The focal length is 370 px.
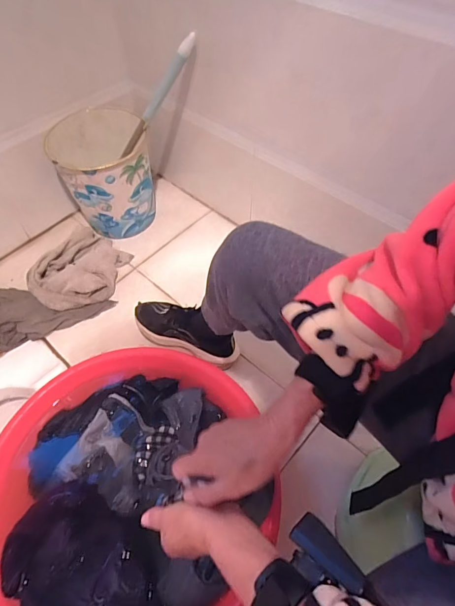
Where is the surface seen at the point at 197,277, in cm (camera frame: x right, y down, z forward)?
(-8.4, -7.0, 102.8)

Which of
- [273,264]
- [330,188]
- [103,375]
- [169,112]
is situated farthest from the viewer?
[169,112]

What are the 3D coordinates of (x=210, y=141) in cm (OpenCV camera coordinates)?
(-4.4, -41.8, 95.7)

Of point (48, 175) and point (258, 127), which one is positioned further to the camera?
point (48, 175)

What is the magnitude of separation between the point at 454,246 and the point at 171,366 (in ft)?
1.758

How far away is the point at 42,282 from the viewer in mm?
953

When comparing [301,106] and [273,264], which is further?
[301,106]

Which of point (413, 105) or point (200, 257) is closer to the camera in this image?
point (413, 105)

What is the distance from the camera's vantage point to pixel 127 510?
1.940 feet

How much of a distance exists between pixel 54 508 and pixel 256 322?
0.458 meters

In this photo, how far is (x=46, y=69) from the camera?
0.906 m

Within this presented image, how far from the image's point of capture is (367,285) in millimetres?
354

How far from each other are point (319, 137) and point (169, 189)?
61.7cm

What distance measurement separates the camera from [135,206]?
101.7cm

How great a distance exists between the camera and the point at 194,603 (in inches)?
19.85

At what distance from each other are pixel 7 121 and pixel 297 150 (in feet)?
2.286

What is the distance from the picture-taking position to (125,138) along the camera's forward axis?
3.558 feet

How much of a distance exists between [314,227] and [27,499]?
83.7 cm

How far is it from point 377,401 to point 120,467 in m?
0.464

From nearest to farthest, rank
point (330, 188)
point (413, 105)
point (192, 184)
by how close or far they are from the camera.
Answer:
point (413, 105) → point (330, 188) → point (192, 184)

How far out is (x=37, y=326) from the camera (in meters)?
0.917

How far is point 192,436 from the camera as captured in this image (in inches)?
26.06

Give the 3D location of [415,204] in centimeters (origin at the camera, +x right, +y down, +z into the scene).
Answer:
(35.1, -18.4, 69.0)
